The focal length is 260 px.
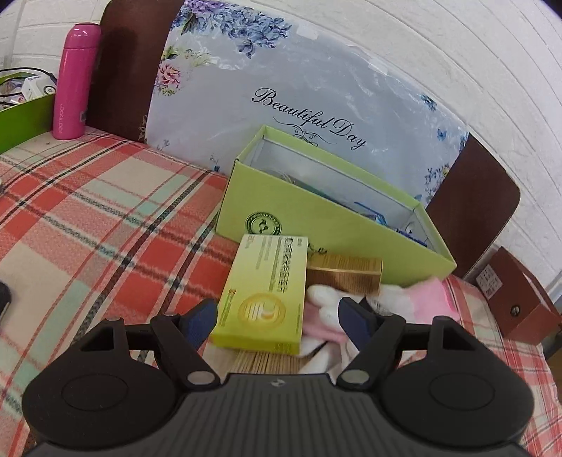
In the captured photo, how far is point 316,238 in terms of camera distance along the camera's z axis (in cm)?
25.8

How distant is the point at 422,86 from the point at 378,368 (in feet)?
1.332

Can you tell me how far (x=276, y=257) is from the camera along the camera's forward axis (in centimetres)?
23.1

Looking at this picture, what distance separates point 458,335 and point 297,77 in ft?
1.120

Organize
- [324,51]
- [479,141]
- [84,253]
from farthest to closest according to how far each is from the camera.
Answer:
[479,141] → [324,51] → [84,253]

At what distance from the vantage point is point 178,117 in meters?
0.345

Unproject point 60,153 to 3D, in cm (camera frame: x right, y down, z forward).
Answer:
(-30.7, -12.0, 25.9)

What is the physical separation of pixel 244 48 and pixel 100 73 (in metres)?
0.262

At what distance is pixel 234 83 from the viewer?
0.312 meters

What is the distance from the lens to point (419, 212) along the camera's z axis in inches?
14.56

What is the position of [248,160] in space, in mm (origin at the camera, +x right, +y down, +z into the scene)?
(-32, -87, 283)

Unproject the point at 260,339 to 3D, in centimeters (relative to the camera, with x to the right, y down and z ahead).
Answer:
(-1.2, 6.9, 16.8)

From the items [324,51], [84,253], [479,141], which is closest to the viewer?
[84,253]

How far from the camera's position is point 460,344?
7.0cm

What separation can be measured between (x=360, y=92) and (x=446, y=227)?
286 millimetres

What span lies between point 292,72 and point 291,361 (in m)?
0.336

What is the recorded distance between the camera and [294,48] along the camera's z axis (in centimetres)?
27.9

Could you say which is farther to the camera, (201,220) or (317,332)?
(201,220)

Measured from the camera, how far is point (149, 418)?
0.041m

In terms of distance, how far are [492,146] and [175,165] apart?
539 mm

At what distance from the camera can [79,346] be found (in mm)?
62

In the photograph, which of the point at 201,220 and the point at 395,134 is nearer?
the point at 201,220

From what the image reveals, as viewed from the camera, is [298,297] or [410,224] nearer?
[298,297]
